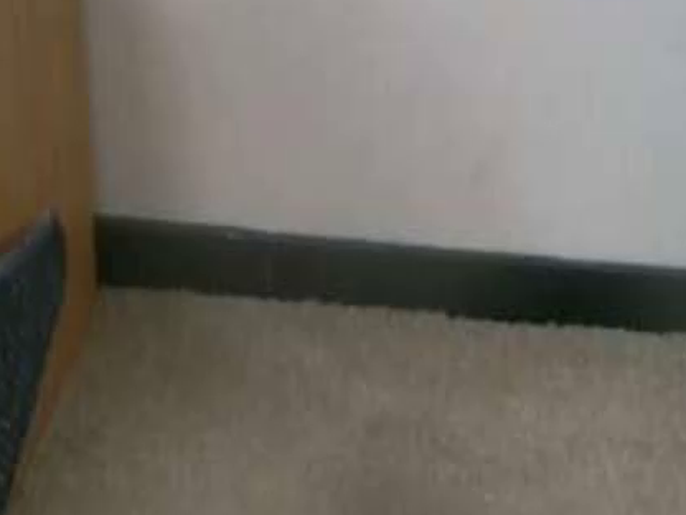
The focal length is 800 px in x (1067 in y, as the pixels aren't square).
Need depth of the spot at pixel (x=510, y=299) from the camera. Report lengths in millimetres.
Roughly 752 millimetres.
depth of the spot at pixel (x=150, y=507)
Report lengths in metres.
Roughly 0.580 metres.
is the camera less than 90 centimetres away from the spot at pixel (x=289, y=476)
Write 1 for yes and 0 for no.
1
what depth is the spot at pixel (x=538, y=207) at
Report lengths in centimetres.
Roughly 72.5 centimetres.
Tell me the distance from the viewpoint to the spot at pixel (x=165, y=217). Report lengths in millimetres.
Roughly 728 millimetres.
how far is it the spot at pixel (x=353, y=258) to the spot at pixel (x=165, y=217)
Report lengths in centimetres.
Roughly 17.4 centimetres.
